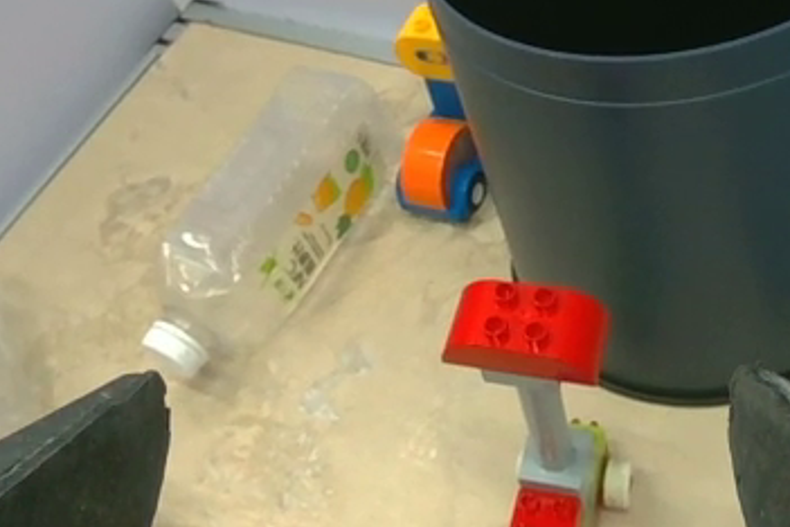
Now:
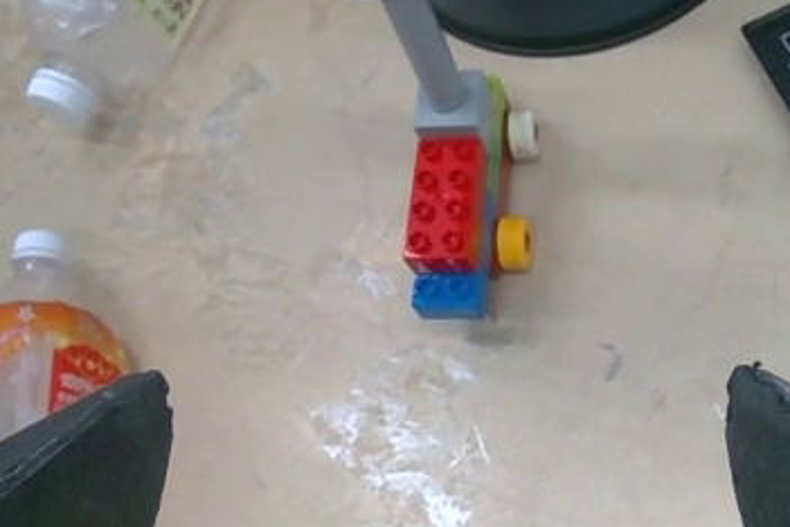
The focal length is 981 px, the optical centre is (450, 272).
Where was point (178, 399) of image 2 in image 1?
out of view
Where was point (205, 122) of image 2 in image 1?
[305, 394]
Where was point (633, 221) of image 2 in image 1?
out of view
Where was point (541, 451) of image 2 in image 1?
out of view
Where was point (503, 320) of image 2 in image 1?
out of view
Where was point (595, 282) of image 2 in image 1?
out of view
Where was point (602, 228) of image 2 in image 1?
out of view
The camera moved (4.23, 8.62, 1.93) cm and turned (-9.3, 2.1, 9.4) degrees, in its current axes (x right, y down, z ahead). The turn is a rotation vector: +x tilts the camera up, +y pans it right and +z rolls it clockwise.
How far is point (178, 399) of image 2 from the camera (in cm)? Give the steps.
Match in image 1: out of view, so can't triangulate
Depth by eye ≈ 54.1 cm
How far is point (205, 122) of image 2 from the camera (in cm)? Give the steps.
Match in image 1: (305, 394)
Lens distortion: small
Corrected for the turn = (305, 394) rotated by (9.3, -2.1, -9.4) degrees = (278, 260)
Disparity in y = 260 − 122 = 138 px
Pixels from centre = 260 − 272 = -12 px
Depth = (focal length × move down − pixels from centre × move ahead) ÷ disparity = (981 × 8.62 − (-12) × 1.93) ÷ 138 = (8456.22 − (-23.16)) ÷ 138 = 8479.38 ÷ 138 = 61.4 cm
